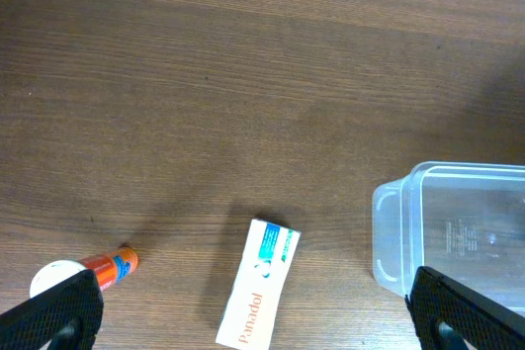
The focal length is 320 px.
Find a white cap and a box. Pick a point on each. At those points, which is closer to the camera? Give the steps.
White cap: pixel (61, 269), depth ≈ 19.2 cm
Box: pixel (245, 329), depth ≈ 29.9 cm
Comparison: 19.2 < 29.9
Answer: white cap
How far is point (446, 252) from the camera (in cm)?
36.6
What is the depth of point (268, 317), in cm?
30.5
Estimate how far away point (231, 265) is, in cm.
33.6
